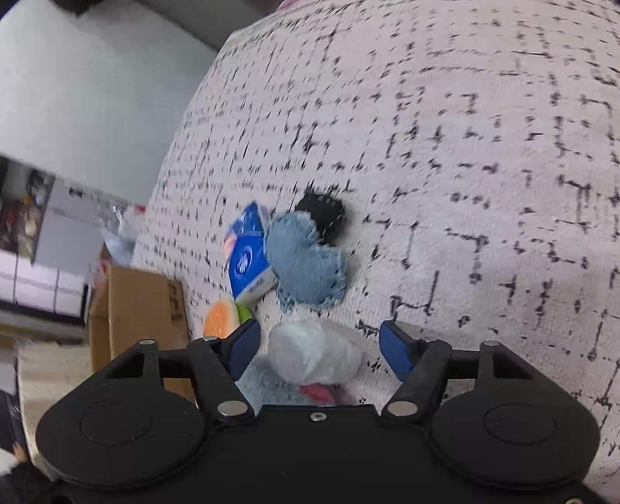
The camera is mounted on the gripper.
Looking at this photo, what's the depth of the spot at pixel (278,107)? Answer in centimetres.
About 27.8 cm from the camera.
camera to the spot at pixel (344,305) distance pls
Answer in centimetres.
It's 17.4 cm away.
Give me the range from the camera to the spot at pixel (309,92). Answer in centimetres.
It's about 25.3 cm away.
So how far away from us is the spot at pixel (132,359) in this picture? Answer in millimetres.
It's 73 mm away.
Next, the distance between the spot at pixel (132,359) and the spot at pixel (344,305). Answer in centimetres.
They're about 12.5 cm apart.
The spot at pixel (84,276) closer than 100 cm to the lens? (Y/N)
N
